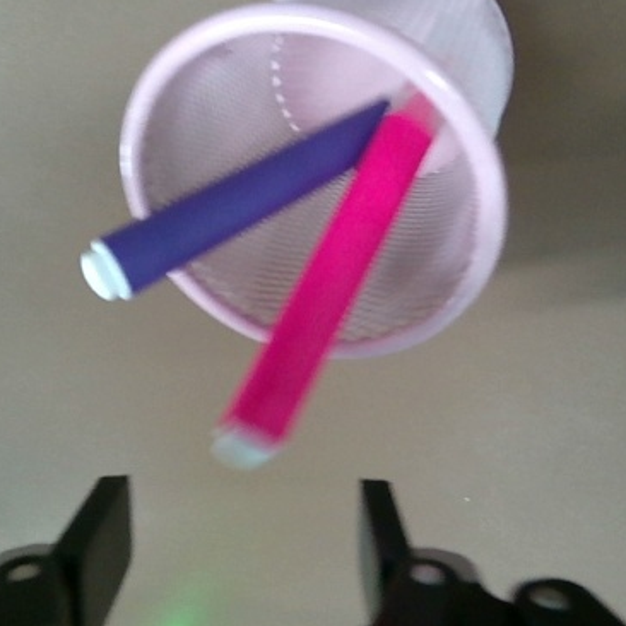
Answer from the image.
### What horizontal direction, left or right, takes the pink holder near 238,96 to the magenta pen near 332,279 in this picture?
right

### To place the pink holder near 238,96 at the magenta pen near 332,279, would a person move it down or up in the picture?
down

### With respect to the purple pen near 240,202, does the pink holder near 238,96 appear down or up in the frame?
up

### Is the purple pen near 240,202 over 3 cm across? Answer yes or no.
no

